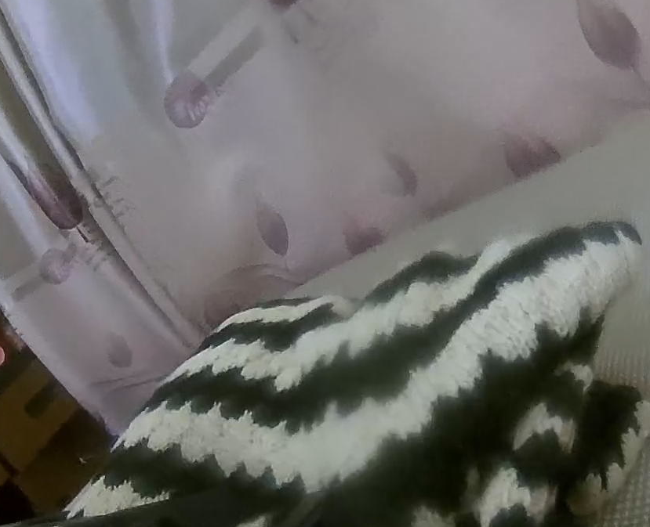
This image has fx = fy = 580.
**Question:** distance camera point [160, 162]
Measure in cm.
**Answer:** approx. 82.7 cm

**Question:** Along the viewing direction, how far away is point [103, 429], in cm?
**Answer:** approx. 117.5 cm

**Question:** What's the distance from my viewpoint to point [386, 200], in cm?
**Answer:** approx. 71.5 cm

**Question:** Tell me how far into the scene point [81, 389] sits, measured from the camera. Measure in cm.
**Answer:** approx. 116.0 cm

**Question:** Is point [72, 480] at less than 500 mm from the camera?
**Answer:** no

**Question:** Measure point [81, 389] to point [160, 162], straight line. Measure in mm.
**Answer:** approx. 593 mm

